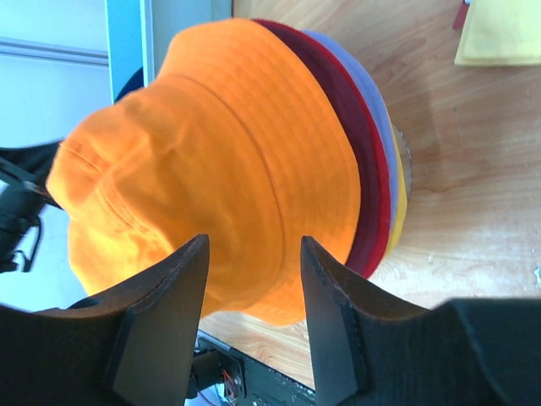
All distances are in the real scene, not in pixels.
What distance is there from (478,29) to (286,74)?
0.514 feet

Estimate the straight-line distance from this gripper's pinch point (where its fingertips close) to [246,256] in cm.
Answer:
4.0

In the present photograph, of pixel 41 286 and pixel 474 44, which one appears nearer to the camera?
pixel 474 44

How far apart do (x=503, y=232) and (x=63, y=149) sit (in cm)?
30.1

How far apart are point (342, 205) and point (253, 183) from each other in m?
0.06

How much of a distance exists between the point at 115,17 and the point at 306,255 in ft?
2.03

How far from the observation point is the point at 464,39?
0.25 metres

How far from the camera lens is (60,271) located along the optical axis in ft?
2.64

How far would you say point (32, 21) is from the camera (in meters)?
0.73

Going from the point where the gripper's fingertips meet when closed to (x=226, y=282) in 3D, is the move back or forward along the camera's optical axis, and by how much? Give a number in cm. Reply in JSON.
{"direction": "forward", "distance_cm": 3.6}

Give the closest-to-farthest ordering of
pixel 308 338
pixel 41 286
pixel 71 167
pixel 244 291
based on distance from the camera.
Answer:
pixel 71 167
pixel 244 291
pixel 308 338
pixel 41 286

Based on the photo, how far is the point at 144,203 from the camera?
0.16 meters

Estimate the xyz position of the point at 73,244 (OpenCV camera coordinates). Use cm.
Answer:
(-13.6, 3.0, 22.9)

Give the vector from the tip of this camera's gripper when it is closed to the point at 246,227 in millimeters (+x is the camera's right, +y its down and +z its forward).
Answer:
(-6, -4, 34)

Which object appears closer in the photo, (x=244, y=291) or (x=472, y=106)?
(x=244, y=291)

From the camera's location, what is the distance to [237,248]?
7.14 inches

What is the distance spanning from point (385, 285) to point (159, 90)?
278 millimetres

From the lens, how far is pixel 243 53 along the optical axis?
0.648 ft

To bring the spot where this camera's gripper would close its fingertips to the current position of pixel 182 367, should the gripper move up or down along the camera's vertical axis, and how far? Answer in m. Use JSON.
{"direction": "down", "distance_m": 0.033}

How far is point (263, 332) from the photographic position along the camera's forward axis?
0.54 m

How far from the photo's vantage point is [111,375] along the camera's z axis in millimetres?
61

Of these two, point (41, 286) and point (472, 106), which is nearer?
point (472, 106)

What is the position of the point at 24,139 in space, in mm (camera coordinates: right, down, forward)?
(-589, -147, 788)

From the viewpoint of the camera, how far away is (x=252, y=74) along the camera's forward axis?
19.4cm

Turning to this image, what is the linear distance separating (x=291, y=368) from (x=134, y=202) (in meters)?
0.43

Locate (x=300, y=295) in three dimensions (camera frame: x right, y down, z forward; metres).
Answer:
(0.022, 0.066, 0.227)

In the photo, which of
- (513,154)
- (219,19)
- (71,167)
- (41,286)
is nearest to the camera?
(71,167)
